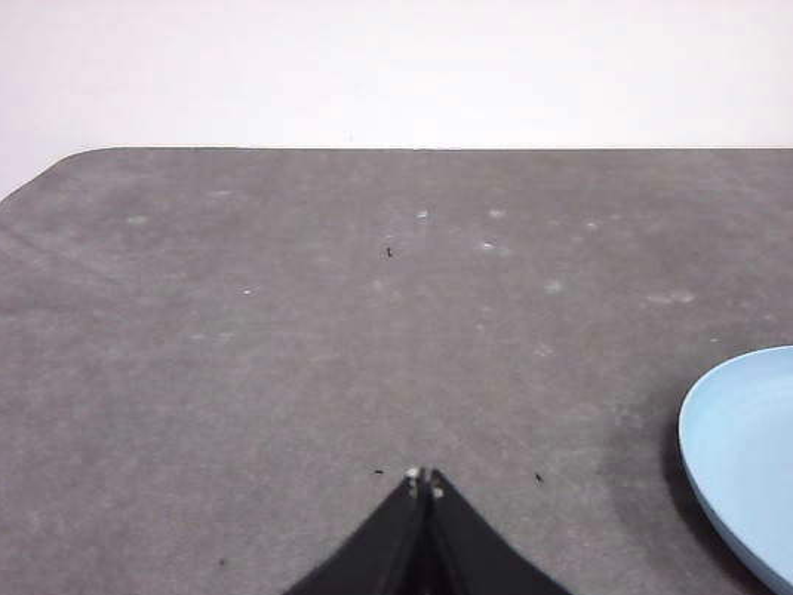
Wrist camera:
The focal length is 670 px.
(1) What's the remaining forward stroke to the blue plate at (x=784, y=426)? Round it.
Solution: 7 in ahead.
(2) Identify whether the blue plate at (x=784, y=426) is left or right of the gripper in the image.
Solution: Right, no doubt.
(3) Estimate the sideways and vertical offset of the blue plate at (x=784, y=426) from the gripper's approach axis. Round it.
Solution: The gripper should go 7 in to the right and 3 in down.
